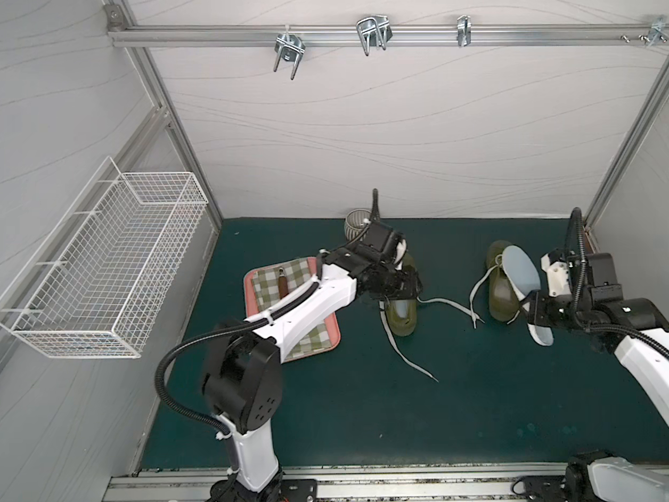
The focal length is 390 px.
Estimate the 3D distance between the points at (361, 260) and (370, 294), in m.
0.111
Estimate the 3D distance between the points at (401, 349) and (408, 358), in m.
0.032
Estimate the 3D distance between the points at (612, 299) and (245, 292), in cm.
86.4
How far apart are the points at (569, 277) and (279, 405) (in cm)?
48.2
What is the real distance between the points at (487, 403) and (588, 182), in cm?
73.1
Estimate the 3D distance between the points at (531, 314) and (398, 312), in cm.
37.7
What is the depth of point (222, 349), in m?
0.488
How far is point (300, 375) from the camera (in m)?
0.919
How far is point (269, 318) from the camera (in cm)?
50.1
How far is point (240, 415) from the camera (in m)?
0.479
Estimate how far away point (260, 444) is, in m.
0.577
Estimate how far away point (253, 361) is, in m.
0.467
